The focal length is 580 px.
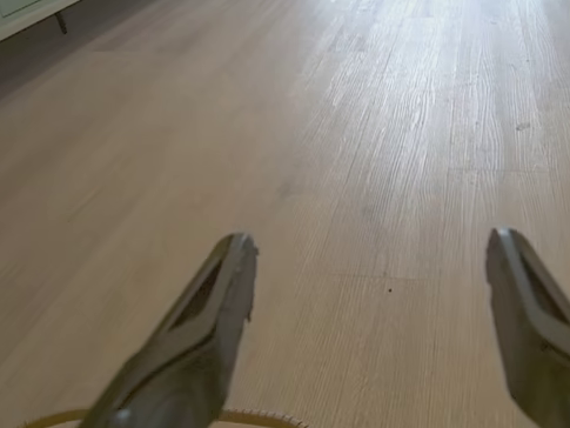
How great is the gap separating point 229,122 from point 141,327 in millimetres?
607

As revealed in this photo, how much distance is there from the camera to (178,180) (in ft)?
3.791

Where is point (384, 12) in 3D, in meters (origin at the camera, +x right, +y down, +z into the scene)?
(0.327, -0.664, 1.833)

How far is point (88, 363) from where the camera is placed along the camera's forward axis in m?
0.815

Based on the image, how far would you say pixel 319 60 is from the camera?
1.569 meters

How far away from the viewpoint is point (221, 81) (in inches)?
60.01

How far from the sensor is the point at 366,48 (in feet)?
5.262

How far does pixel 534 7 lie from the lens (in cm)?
170.3

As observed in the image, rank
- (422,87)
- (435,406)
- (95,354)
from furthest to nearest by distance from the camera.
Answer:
(422,87)
(95,354)
(435,406)

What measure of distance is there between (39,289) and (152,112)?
0.596 m

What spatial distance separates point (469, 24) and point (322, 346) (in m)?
1.273

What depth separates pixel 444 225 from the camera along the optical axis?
3.028 ft

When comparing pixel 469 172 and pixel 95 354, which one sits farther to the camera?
pixel 469 172

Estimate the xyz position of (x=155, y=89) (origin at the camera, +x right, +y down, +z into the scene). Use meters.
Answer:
(-0.332, -0.324, 1.539)

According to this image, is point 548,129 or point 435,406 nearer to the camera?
point 435,406

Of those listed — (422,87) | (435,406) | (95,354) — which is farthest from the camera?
(422,87)

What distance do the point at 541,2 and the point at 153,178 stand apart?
1360 millimetres

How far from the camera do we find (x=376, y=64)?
1492 mm

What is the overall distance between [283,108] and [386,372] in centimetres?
77.7

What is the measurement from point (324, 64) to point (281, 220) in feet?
2.242

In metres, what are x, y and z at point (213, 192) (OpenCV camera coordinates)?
(-0.130, -0.042, 1.102)

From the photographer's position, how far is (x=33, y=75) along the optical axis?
1.739 meters

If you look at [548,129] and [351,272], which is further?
[548,129]
